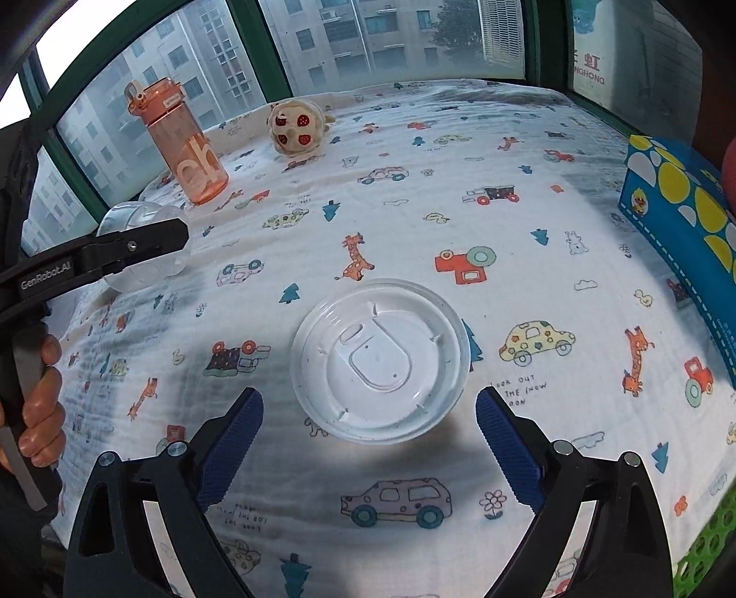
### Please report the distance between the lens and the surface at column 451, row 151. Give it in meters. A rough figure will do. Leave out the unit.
0.28

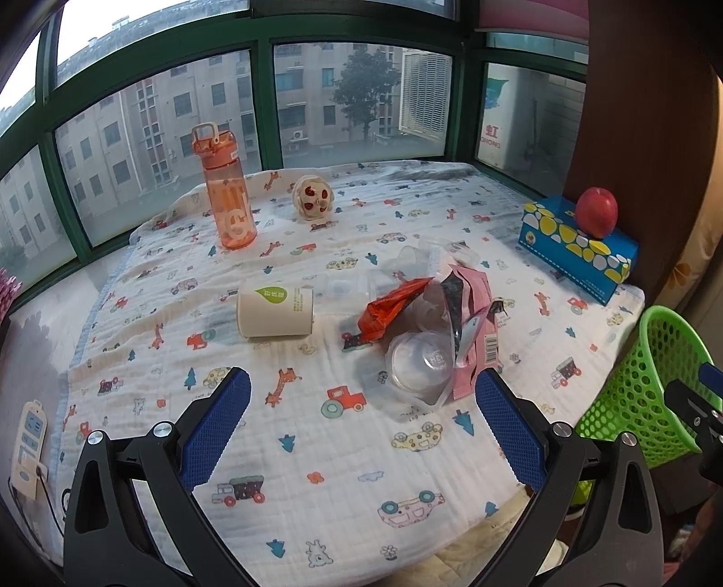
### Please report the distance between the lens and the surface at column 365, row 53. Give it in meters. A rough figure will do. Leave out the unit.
0.54

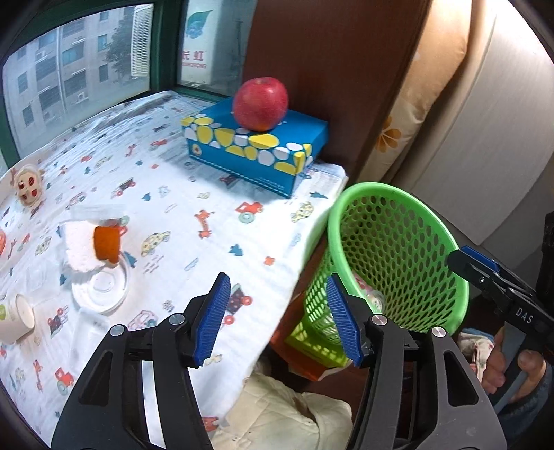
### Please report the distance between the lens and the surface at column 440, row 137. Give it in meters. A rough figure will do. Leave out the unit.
0.45

